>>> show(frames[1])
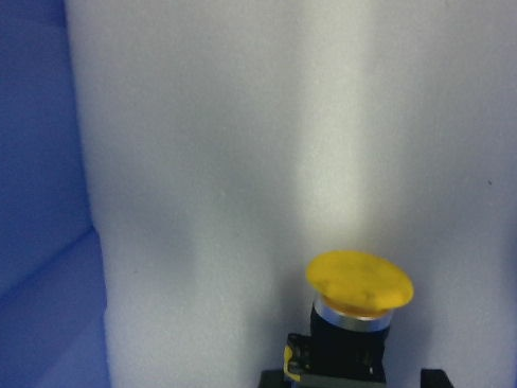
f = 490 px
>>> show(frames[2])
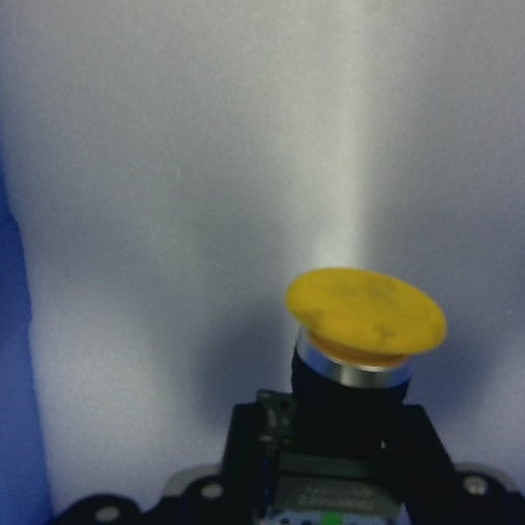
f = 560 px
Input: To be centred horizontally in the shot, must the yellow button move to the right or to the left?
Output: Left.
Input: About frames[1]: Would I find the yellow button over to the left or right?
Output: Right.
